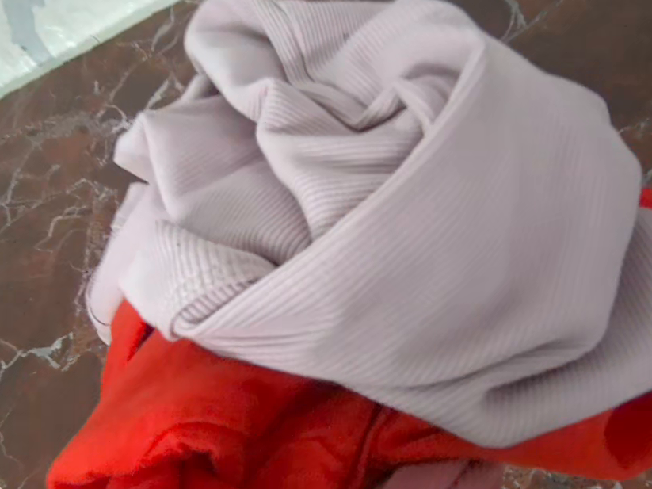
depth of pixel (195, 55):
0.133 meters
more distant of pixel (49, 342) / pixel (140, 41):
Pixel (140, 41)
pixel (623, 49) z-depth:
0.280 meters
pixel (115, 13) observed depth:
0.450 meters
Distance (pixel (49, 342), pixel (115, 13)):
0.256 meters
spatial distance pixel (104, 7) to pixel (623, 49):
0.376 meters
